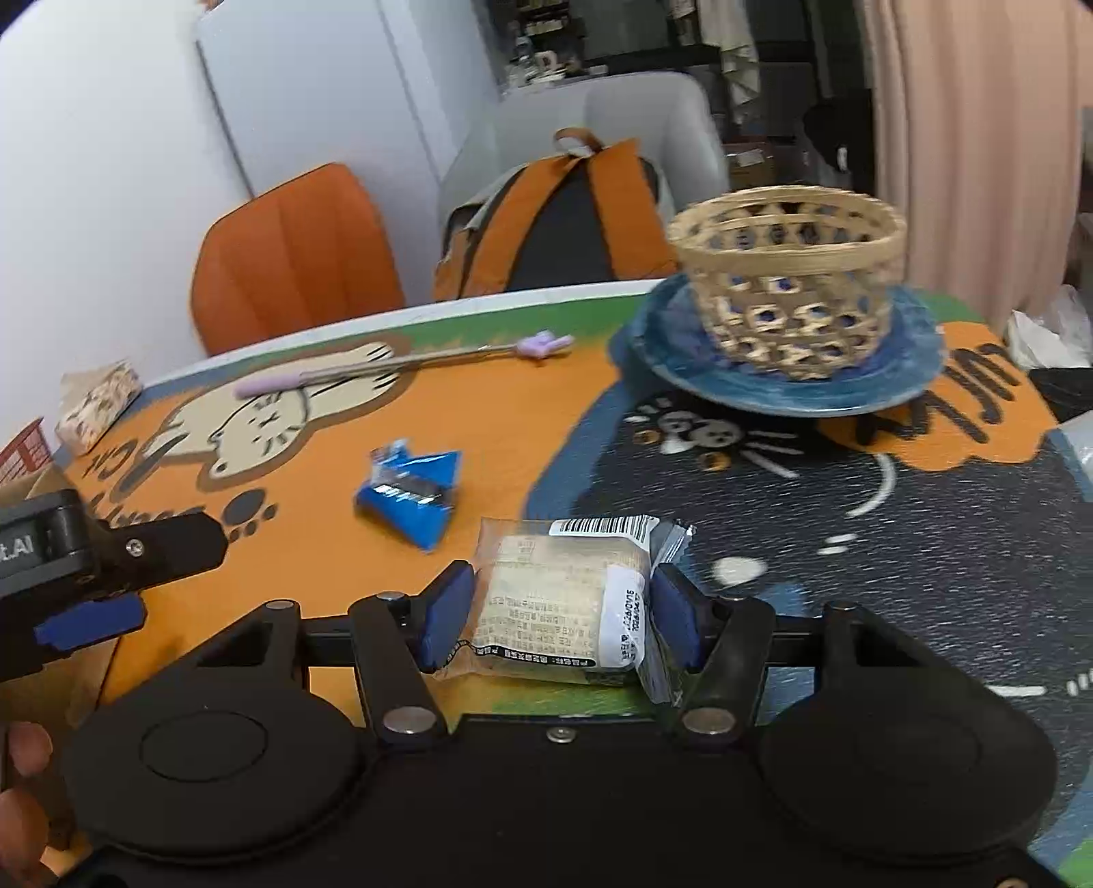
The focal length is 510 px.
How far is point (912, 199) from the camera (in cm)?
101.0
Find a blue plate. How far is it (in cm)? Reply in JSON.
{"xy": [669, 337], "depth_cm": 24.1}
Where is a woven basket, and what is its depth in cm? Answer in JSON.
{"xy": [791, 269], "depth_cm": 16.8}
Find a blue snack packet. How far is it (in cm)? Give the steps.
Location: (411, 491)
Edges: (372, 474), (453, 505)
Span in pixels = sqrt((453 - 372)**2 + (505 - 474)**2) = 87 px
Physical span ~ 3.8 cm
Depth = focal length * physical span / span in pixels = 510 * 3.8 / 87 = 22.3 cm
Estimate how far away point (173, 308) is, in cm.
81.6
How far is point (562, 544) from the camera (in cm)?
13.6
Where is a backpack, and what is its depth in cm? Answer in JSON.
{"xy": [559, 220], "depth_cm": 59.5}
